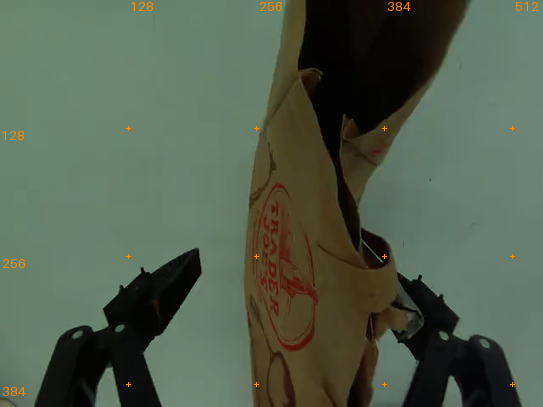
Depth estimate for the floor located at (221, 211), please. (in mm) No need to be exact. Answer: 430 millimetres
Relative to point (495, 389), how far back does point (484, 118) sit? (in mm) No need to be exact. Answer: 279 millimetres
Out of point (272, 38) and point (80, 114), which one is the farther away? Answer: Point (80, 114)
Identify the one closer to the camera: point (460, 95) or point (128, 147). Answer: Point (460, 95)
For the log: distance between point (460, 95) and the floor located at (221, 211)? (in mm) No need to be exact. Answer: 496 millimetres
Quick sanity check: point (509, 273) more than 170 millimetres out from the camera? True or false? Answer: True
